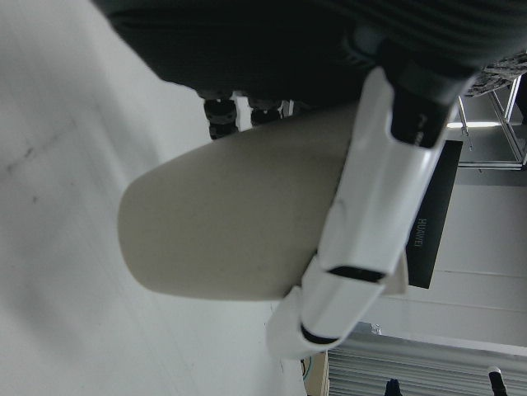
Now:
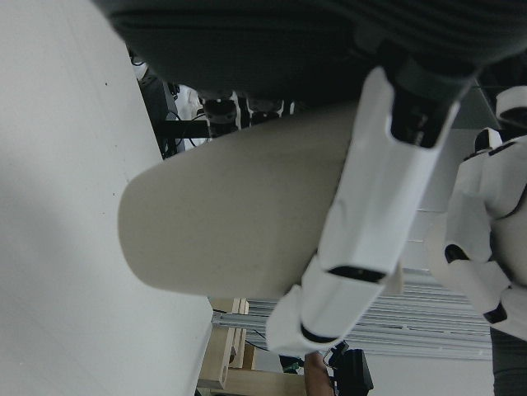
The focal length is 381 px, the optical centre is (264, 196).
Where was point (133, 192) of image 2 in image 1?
moved
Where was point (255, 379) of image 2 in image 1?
out of view
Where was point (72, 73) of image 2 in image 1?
hidden
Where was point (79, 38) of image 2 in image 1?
hidden
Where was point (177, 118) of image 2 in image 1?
hidden
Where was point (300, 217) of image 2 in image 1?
moved
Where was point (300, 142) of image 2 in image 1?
moved
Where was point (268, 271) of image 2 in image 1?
moved
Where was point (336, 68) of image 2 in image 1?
on the gripper
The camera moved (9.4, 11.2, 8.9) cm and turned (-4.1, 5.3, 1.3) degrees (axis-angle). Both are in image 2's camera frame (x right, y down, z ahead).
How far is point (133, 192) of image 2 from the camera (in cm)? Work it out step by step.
In image 1: it moved, so can't triangulate
Depth ~ 13.1 cm
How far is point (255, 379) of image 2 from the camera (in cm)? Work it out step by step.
In image 1: out of view, so can't triangulate
Depth ~ 138.4 cm
